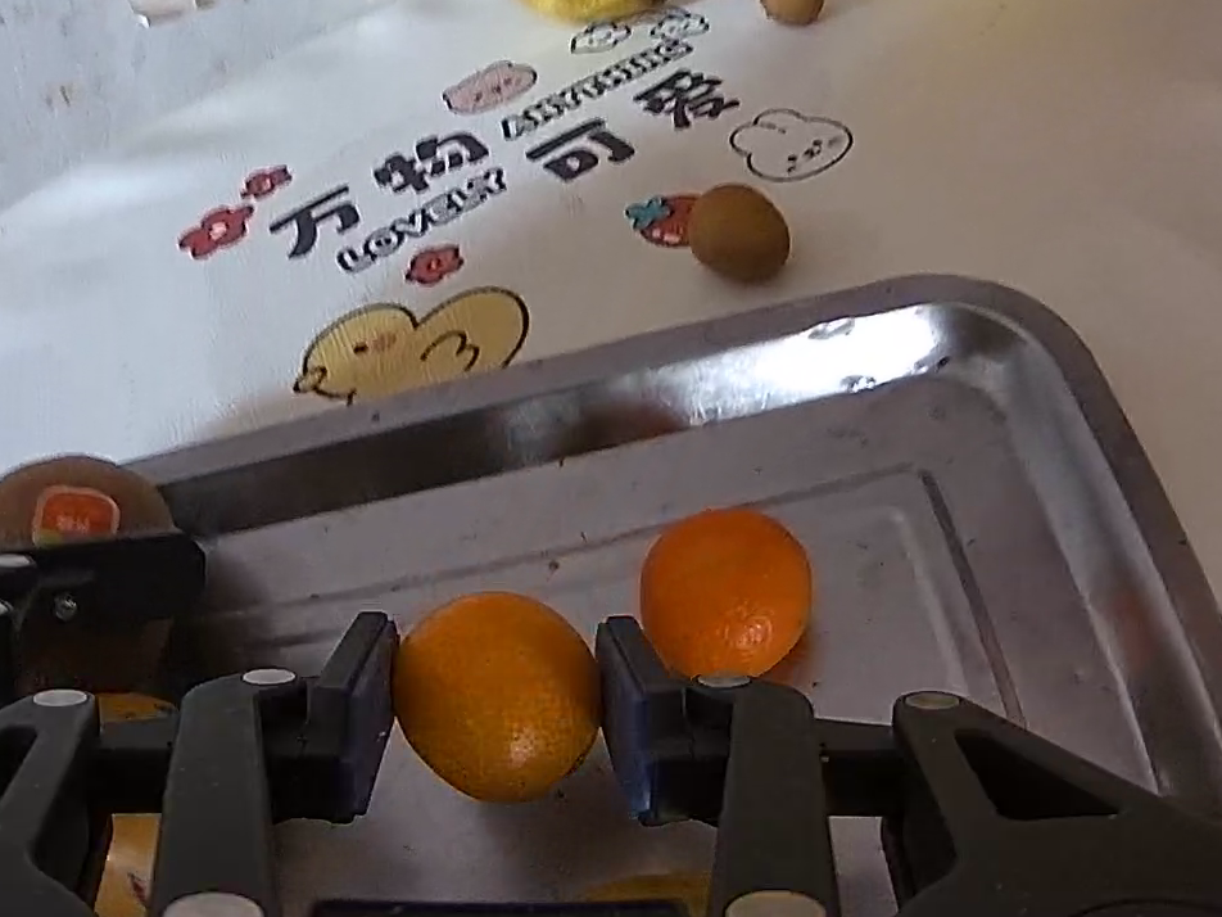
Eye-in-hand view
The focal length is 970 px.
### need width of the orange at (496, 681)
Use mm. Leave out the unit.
28

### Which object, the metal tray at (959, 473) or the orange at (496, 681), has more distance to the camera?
metal tray

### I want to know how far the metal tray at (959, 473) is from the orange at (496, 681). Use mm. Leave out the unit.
126

